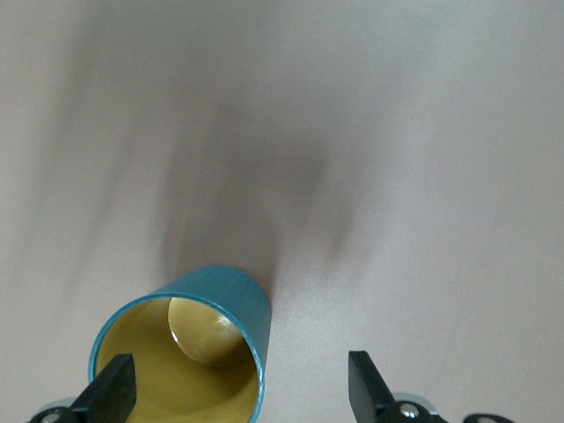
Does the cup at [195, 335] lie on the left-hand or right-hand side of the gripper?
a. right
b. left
b

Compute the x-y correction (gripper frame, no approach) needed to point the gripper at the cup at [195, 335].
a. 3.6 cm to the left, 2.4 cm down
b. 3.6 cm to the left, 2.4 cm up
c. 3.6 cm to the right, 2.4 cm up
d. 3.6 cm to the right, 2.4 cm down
a

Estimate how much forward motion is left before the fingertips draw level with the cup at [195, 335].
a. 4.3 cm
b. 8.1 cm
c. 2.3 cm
b

